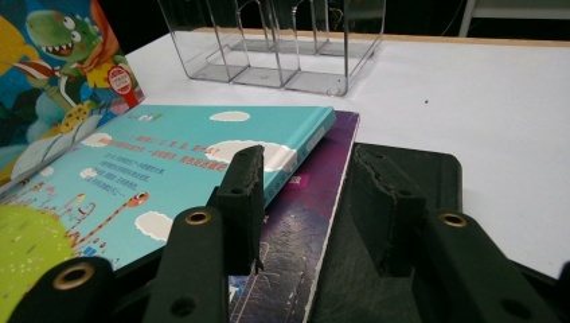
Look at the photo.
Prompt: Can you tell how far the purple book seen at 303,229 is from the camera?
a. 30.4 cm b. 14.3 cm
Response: b

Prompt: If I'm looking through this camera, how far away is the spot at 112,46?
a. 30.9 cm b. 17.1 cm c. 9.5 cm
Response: a

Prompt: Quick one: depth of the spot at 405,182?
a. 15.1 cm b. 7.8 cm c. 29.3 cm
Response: b

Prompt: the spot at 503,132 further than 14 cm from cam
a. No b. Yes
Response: b

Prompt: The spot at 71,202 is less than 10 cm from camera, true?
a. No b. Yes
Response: a

